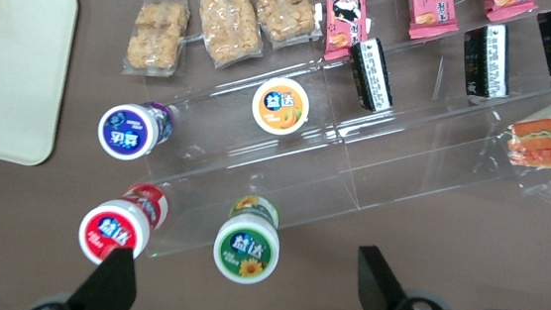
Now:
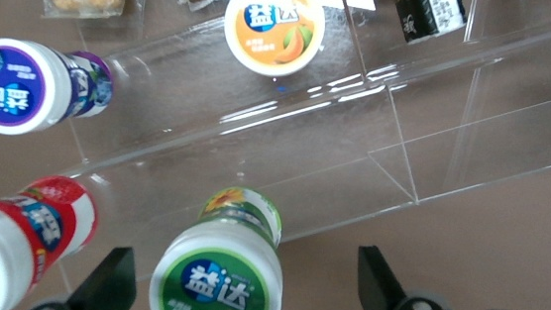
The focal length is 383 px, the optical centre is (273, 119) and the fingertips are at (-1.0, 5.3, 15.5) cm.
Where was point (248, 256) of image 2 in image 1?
[263, 232]
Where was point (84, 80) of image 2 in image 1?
[161, 125]
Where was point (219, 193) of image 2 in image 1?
[243, 199]
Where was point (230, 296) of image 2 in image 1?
[254, 251]
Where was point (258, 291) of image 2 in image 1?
[267, 249]
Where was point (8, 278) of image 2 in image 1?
[143, 237]
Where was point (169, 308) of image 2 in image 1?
[223, 256]
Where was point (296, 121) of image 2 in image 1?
[290, 158]
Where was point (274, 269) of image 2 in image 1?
[275, 239]
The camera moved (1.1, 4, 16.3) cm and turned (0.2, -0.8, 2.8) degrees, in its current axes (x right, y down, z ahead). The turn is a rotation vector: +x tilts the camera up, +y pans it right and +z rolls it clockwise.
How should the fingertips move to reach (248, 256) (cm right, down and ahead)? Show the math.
In image 1: (263, 232)
Lens distortion: small
With the camera's turn undone = (263, 232) rotated by (-0.2, 0.8, -2.8) degrees = (274, 234)
Disparity in x = 274 - 248 = 26 px
Pixels from centre = 274 - 273 = 1 px
Depth = (focal length × move right - pixels from centre × move ahead) / disparity = (383 × 1.1 - 1 × 16.3) / 26 = (421.3 - 16.3) / 26 = 405 / 26 = 15.6 cm
Right of the camera = (x - centre x) × depth / focal length = (248 - 273) × 15.6 / 383 = -1.0 cm
Down from the camera = (y - centre y) × depth / focal length = (256 - 119) × 15.6 / 383 = 5.6 cm
From the fingertips = (right, down, depth) - fingertips = (-1.0, 5.6, 15.6) - (-1.0, 5.3, 15.5) = (0.0, 0.3, 0.1) cm
Would closing now pinch that exact spot? yes
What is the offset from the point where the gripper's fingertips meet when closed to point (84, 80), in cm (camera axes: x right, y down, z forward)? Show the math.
In image 1: (161, 125)
Lens distortion: small
With the camera's turn undone = (161, 125) rotated by (-0.2, 0.8, -2.8) degrees = (167, 132)
Disparity in x = 167 - 84 = 83 px
Pixels from centre = 167 - 273 = -106 px
Depth = (focal length × move right - pixels from centre × move ahead) / disparity = (383 × 1.1 - (-106) × 16.3) / 83 = (421.3 - (-1727.8)) / 83 = 2149.1 / 83 = 25.9 cm
Right of the camera = (x - centre x) × depth / focal length = (84 - 273) × 25.9 / 383 = -12.8 cm
Down from the camera = (y - centre y) × depth / focal length = (80 - 119) × 25.9 / 383 = -2.6 cm
From the fingertips = (right, down, depth) - fingertips = (-12.8, -2.6, 25.9) - (-1.0, 5.3, 15.5) = (-11.8, -7.9, 10.4) cm
Would closing now pinch that exact spot? no
